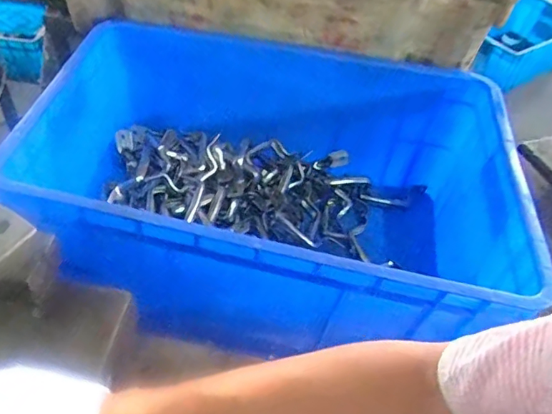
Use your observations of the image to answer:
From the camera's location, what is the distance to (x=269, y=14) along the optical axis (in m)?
0.66

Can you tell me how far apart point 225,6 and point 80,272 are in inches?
15.32

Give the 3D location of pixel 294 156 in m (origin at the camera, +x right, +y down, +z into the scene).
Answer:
(0.025, -0.076, 0.764)

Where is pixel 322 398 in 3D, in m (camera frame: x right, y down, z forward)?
(0.027, 0.111, 0.286)

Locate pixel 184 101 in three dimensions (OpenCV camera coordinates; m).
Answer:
(-0.137, -0.154, 0.741)

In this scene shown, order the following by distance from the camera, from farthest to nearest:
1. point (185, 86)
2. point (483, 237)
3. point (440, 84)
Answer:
point (185, 86)
point (440, 84)
point (483, 237)

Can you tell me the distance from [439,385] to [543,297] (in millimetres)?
188

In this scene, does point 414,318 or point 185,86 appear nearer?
point 414,318

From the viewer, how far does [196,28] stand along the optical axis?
27.39 inches

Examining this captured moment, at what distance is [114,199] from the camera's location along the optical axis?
65.3cm

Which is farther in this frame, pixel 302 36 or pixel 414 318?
pixel 302 36

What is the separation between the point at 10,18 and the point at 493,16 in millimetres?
2054

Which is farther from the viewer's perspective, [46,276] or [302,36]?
[302,36]

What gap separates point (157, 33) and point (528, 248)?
0.51 metres

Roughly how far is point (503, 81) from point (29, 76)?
1.74m

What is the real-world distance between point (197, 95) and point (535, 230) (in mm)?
474

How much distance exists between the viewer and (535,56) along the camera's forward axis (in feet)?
6.17

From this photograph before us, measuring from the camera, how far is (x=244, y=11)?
0.66 meters

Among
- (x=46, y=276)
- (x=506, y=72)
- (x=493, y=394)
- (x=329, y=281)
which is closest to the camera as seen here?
(x=493, y=394)

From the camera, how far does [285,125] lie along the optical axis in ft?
2.40

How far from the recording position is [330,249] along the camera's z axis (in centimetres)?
67.5

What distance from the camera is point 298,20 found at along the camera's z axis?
66.4 cm

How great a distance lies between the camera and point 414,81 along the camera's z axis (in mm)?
643
